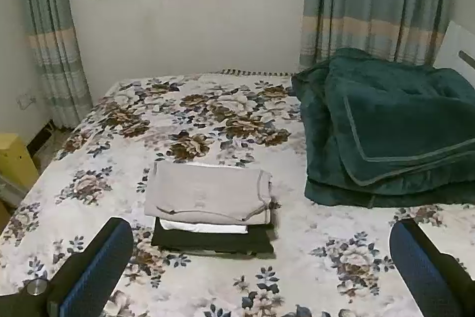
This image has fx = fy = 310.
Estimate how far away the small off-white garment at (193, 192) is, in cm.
79.6
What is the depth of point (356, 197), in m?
0.92
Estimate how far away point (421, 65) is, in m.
1.53
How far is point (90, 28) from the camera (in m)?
1.84
